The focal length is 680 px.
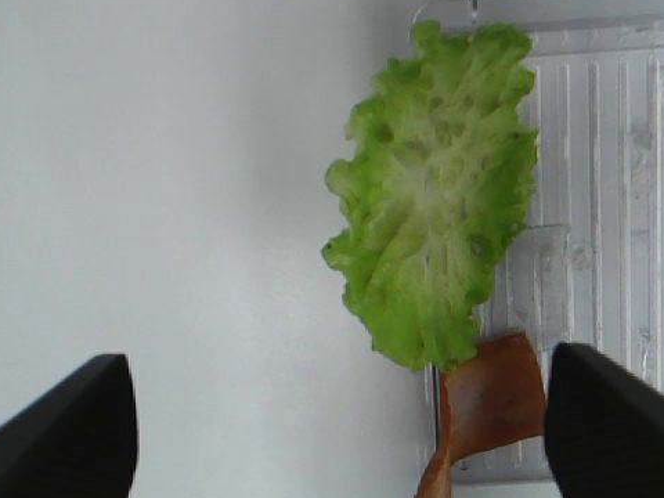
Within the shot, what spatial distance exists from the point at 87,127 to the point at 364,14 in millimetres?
117

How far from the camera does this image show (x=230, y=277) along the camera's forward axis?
276 mm

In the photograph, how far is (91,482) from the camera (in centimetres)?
10.3

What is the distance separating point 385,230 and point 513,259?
0.096 metres

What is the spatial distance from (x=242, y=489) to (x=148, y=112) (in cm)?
15.9

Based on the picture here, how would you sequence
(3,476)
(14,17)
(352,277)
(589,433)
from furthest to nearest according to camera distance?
1. (14,17)
2. (352,277)
3. (589,433)
4. (3,476)

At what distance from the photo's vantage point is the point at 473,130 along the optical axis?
230mm

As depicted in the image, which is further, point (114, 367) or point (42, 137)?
point (42, 137)

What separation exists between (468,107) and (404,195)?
4.2 cm

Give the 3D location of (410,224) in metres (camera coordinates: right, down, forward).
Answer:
(0.024, -0.007, 0.205)

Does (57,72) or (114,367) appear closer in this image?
(114,367)

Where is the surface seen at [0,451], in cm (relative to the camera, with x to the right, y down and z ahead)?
(-4.1, 2.5, 8.7)

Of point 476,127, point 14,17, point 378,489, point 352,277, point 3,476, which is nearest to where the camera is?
point 3,476

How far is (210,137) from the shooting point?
0.878 feet

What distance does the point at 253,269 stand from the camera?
27.5cm

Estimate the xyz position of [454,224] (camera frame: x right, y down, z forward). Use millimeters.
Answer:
(42, -8, 235)

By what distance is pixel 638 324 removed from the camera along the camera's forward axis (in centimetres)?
27.6

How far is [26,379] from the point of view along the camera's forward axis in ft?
0.932

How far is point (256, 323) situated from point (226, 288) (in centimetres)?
1.9

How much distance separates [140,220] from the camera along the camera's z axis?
27.3cm

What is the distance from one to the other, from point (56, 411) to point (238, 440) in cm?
19.9

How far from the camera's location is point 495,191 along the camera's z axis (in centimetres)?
25.5

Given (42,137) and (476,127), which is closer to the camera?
(476,127)
